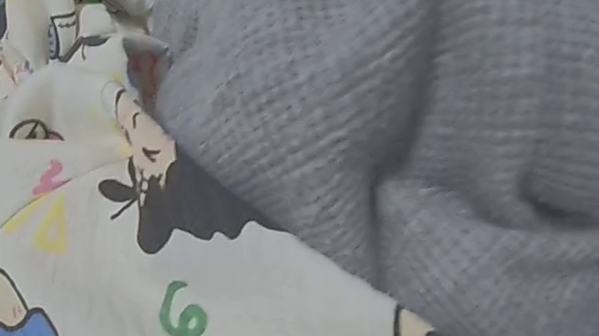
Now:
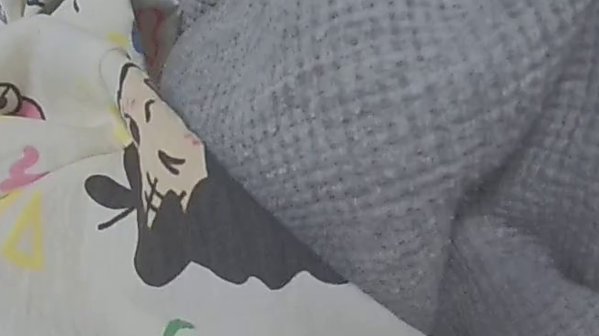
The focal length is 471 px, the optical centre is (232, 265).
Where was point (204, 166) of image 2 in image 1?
[174, 154]
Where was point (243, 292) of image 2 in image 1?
[215, 247]
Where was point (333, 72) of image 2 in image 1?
[247, 76]
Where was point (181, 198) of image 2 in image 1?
[159, 179]
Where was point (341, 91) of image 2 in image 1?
[253, 89]
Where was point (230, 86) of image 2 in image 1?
[190, 99]
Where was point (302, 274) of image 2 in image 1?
[250, 225]
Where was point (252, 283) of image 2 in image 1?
[217, 237]
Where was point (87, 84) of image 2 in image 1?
[95, 111]
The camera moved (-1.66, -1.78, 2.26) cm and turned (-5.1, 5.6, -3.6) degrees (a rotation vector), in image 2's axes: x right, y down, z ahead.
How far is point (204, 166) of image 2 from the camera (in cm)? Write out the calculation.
Match in image 1: (174, 154)
Lens distortion: small
With the camera's turn undone = (174, 154) rotated by (5.1, -5.6, 3.6) degrees = (133, 101)
Shift in x = 133 - 204 = -71 px
Pixels from centre = 133 - 232 = -99 px
Depth = (focal length * move right - pixels from centre * move ahead) / shift = (471 * (-1.66) - (-99) * 2.26) / (-71) = (-781.86 - (-223.74)) / (-71) = -558.12 / (-71) = 7.9 cm
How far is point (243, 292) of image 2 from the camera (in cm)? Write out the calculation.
Match in image 1: (215, 247)
Lens distortion: small
With the camera's turn undone = (215, 247) rotated by (5.1, -5.6, 3.6) degrees = (171, 202)
Shift in y = 202 - 292 = -90 px
Pixels from centre = 202 - 265 = -63 px
Depth = (focal length * move down - pixels from centre * move ahead) / shift = (471 * (-1.78) - (-63) * 2.26) / (-90) = (-838.38 - (-142.38)) / (-90) = -696 / (-90) = 7.7 cm
